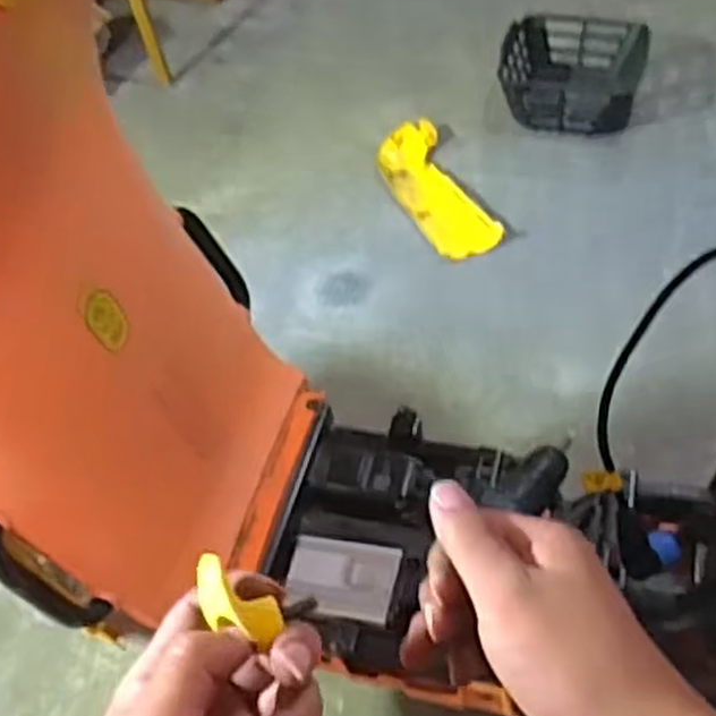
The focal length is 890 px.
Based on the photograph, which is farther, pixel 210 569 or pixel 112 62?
pixel 112 62

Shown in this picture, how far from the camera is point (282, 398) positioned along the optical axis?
83.9 cm

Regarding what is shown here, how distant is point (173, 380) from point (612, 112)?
1293 millimetres

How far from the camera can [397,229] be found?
1.524 metres

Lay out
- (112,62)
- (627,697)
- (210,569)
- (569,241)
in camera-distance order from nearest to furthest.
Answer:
1. (627,697)
2. (210,569)
3. (569,241)
4. (112,62)

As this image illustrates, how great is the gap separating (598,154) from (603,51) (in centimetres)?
37.2

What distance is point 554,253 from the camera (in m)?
1.420

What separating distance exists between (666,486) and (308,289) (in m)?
0.620

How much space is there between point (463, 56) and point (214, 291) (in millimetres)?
1435

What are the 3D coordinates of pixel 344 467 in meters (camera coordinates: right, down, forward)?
(-0.012, 0.102, 0.832)

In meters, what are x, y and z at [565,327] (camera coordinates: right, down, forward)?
(0.304, -0.044, 1.302)

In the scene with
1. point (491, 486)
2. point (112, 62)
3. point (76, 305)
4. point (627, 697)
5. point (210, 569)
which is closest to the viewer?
point (627, 697)

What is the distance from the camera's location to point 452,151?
170.7cm

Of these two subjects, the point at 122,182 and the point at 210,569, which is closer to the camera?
the point at 210,569

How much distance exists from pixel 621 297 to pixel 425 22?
3.738 ft

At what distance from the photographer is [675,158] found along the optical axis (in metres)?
1.614

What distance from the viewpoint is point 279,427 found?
2.691ft

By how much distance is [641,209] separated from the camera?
4.780ft

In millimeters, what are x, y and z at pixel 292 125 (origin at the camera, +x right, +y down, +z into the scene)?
(-136, -485, 1852)

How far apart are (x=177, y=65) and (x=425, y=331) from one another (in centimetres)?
112.7

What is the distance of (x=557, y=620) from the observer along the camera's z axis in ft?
1.056

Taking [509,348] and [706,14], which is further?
[706,14]

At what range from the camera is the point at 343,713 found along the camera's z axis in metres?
0.898
